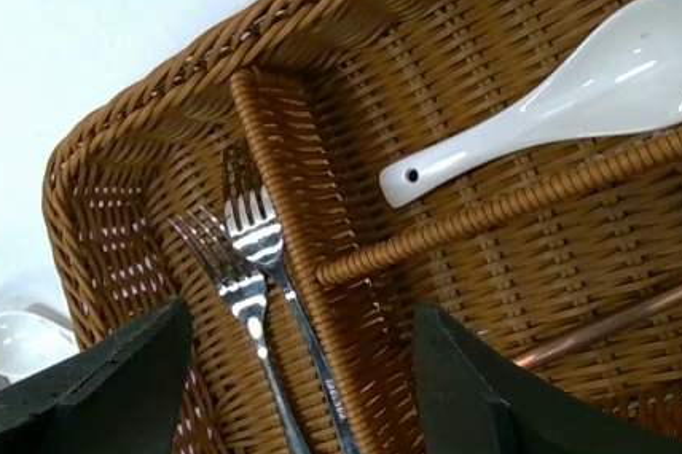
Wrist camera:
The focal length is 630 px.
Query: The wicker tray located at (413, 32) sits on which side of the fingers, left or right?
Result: Right.
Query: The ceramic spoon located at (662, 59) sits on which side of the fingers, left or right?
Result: Right.
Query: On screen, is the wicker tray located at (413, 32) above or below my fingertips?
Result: Above.
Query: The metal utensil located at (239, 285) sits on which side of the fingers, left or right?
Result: Left.
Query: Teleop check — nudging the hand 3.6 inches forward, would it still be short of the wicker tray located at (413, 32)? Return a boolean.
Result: True
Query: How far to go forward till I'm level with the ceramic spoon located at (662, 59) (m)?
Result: 0.091 metres.
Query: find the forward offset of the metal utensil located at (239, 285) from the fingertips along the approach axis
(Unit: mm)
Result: 95 millimetres.
